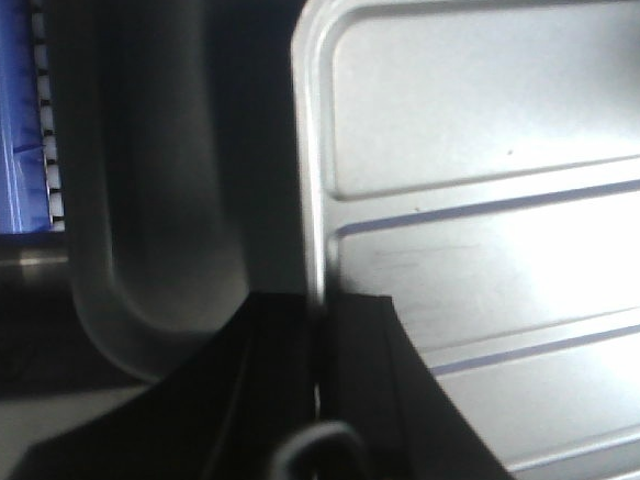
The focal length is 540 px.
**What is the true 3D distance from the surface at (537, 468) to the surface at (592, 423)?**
2.1 cm

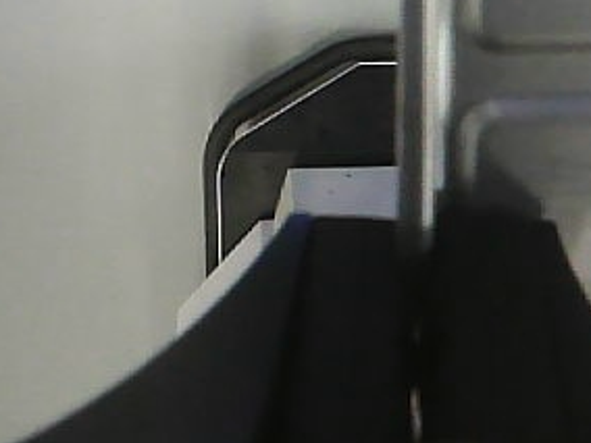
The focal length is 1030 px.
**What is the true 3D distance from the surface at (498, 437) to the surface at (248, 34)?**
83.6 cm

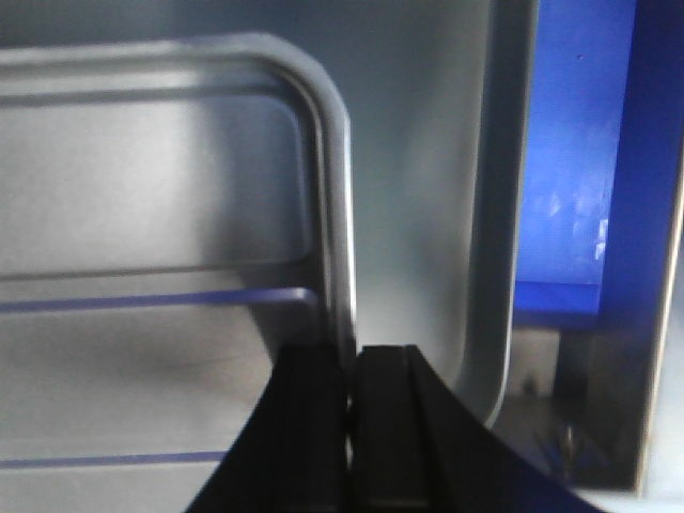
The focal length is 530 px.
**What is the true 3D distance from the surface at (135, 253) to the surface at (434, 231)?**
11.3 cm

